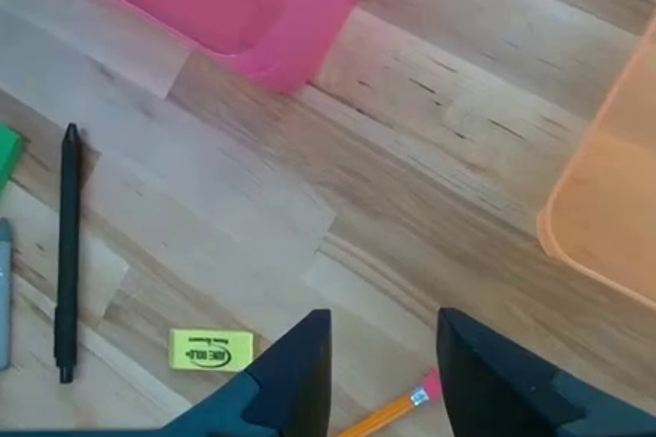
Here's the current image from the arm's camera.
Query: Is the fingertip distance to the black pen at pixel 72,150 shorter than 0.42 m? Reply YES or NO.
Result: YES
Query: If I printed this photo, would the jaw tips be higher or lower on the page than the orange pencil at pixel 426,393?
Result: Higher
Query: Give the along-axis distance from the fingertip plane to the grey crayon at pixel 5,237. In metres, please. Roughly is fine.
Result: 0.17 m
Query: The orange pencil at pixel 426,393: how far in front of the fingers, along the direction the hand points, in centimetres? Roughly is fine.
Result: 9 cm
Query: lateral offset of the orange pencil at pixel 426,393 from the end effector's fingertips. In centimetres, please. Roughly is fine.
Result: Right: 3 cm
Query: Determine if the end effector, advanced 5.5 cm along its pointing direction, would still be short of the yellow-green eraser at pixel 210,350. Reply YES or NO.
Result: YES
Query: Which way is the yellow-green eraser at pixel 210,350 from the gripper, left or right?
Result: Left
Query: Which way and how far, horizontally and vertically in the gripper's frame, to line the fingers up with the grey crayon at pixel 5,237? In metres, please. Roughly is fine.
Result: Left: 0.21 m, then down: 0.04 m
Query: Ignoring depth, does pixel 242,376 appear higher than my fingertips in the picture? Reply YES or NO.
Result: NO
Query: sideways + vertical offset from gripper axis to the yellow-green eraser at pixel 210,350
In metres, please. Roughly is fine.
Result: Left: 0.08 m, then down: 0.08 m
